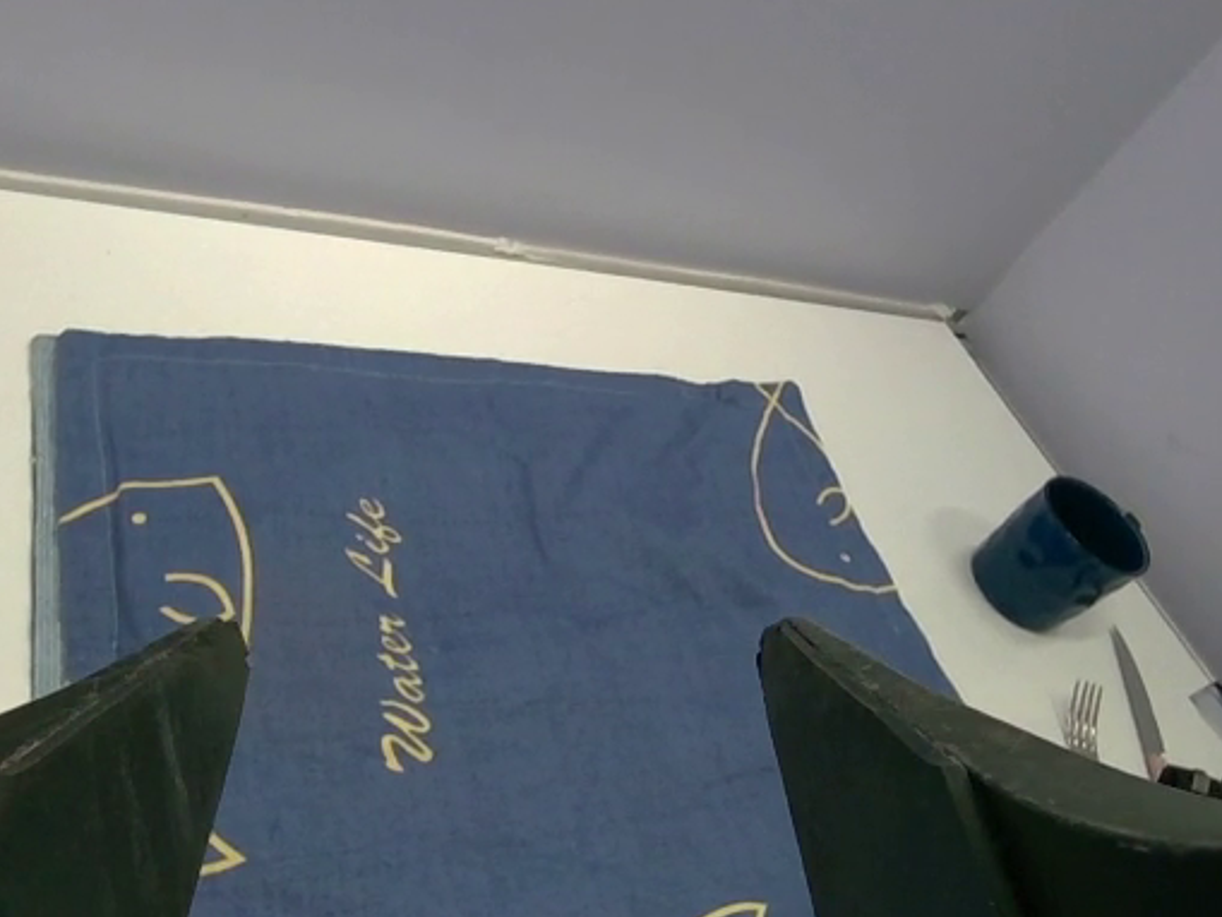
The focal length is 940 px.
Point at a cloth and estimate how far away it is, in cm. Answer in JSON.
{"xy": [502, 848], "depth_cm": 43.7}
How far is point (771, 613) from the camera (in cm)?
59.2
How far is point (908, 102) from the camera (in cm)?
76.8
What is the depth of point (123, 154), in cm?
62.9
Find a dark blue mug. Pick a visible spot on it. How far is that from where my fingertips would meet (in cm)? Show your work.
Where the fingertips would meet: pixel (502, 622), depth ≈ 14.9 cm
Dark blue mug: pixel (1069, 548), depth ≈ 64.7 cm
Forward = object depth − fingertip depth = 64.7 − 14.9 = 49.8 cm
Right of the fingertips ≈ 37.4 cm
Down from the fingertips ≈ 0.3 cm
Straight-line distance = √(forward² + right² + down²) = √(49.8² + 37.4² + 0.3²) = 62.3 cm
